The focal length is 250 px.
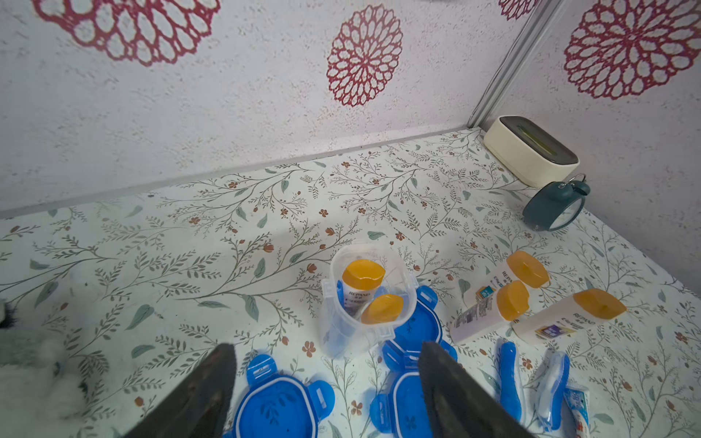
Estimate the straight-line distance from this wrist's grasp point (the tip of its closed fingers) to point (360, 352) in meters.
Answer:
0.211

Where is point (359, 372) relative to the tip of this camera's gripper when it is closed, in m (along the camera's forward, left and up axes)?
(0.204, -0.032, -0.129)

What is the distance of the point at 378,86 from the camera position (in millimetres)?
525

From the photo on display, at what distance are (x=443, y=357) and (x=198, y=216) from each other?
0.410 m

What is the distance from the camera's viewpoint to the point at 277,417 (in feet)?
0.853

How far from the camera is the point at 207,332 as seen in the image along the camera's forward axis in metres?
0.298

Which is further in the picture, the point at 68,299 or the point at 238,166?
the point at 238,166

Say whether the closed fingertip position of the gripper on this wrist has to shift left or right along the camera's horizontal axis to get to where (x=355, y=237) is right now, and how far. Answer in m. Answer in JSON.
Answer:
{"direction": "right", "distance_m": 0.036}

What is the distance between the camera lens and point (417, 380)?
0.294 meters

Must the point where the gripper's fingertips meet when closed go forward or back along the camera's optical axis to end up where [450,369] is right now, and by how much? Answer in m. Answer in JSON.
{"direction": "back", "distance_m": 0.021}

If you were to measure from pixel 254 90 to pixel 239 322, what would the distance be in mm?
332

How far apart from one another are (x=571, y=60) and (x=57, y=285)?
1039mm

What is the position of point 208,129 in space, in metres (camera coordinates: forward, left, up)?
(0.408, 0.207, 0.135)

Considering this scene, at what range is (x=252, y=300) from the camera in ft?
1.081

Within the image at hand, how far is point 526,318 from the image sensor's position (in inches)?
14.18

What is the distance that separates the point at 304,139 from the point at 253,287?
30.7 cm

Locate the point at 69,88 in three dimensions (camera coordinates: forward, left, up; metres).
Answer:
(0.293, 0.316, 0.144)

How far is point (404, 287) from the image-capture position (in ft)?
0.776

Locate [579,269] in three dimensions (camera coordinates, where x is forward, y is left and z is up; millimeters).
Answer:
(475, -480, -95)

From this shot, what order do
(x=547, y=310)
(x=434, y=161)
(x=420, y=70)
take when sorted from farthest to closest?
(x=434, y=161)
(x=420, y=70)
(x=547, y=310)

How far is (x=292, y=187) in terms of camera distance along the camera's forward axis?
1.543ft

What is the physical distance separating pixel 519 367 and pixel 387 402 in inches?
7.99

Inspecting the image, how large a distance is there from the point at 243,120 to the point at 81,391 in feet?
1.238

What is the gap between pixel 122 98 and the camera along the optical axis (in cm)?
32.5

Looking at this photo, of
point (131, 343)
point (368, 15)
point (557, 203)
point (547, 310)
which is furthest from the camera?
point (557, 203)

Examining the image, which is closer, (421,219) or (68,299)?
(68,299)

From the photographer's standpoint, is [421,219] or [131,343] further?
[421,219]
